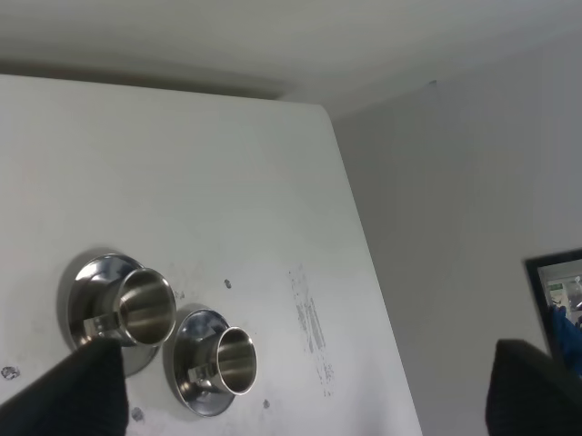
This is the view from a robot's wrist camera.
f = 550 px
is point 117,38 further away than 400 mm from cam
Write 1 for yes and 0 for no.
1
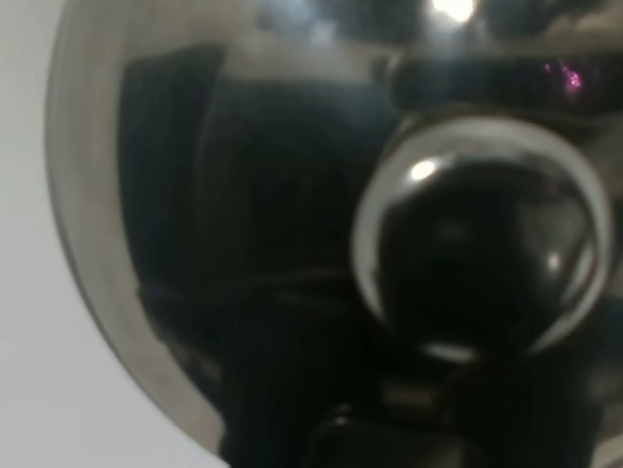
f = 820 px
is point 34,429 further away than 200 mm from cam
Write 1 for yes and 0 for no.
1
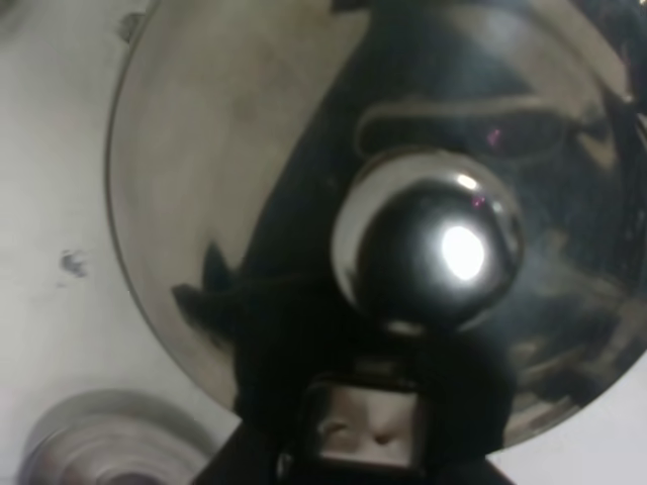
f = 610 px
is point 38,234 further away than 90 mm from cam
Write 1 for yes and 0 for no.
1
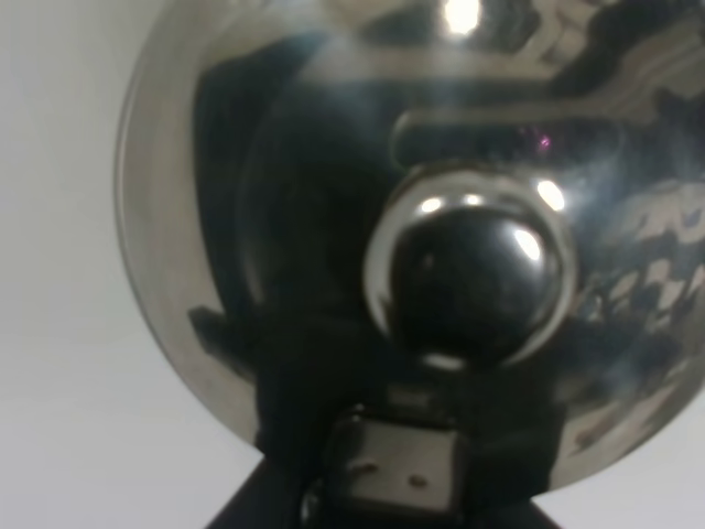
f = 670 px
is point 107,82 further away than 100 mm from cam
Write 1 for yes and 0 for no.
1
